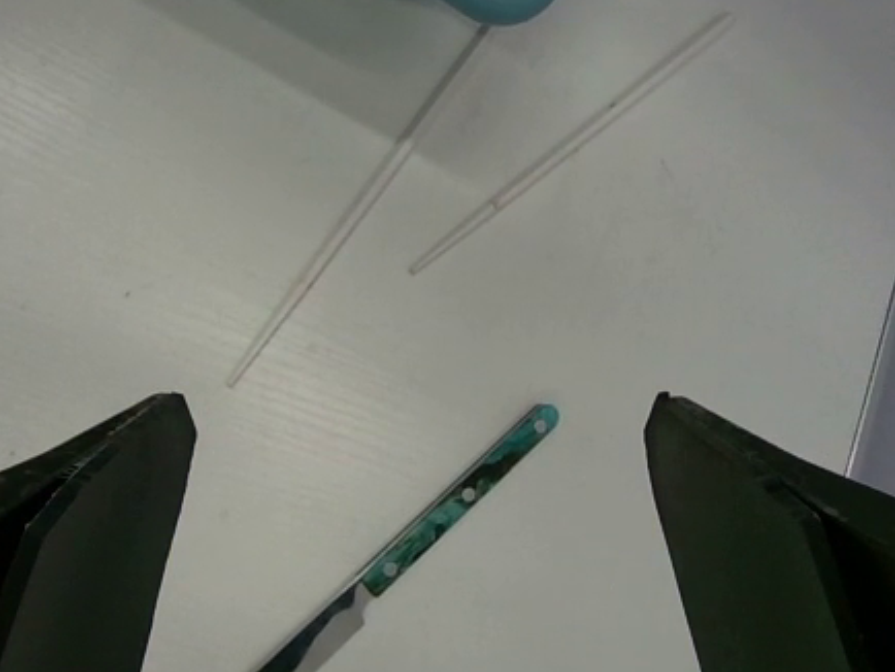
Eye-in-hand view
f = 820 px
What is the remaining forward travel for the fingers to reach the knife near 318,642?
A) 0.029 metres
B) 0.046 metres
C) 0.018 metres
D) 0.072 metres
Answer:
A)
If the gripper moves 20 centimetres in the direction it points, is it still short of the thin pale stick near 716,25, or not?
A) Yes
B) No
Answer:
A)
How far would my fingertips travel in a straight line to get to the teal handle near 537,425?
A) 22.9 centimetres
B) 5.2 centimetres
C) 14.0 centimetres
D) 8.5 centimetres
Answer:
A)
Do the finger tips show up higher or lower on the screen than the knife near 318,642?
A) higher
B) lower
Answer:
A)
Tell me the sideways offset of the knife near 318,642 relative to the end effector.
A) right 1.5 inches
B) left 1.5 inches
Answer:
B)
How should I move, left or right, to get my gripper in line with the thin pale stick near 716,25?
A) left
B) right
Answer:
B)
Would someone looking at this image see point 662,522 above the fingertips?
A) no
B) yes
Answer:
A)
